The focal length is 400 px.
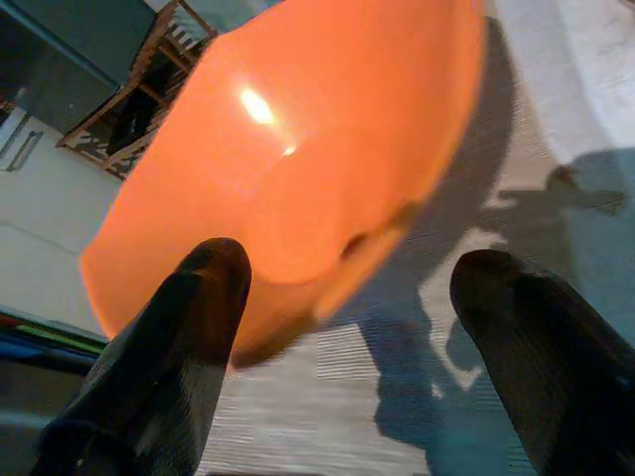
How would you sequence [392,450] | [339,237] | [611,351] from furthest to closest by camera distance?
[339,237] > [392,450] > [611,351]

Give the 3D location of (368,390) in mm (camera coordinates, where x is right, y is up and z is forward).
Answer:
(18, -55, 141)

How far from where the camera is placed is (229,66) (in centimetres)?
23.3

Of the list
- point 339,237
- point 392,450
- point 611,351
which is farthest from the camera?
point 339,237

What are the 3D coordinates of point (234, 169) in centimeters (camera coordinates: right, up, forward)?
(-4.9, 3.9, 23.7)

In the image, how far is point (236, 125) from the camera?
239 millimetres

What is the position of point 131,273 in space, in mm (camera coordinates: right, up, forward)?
(-91, -19, 196)

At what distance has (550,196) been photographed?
0.453 feet

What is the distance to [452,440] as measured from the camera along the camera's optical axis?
0.118m

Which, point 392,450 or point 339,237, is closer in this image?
point 392,450

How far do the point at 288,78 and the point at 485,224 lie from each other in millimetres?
143

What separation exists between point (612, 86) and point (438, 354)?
116 mm

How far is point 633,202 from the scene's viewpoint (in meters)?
0.122

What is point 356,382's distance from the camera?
145 millimetres

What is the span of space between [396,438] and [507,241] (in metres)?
0.076

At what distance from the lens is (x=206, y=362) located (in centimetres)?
7.6

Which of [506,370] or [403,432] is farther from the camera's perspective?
[403,432]

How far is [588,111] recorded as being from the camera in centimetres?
14.6

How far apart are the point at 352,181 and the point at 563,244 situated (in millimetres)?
96

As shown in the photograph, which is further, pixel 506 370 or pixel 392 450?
pixel 392 450

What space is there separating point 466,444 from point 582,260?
6.5 cm

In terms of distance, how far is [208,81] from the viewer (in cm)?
23.3

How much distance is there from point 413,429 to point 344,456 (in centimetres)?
2.6
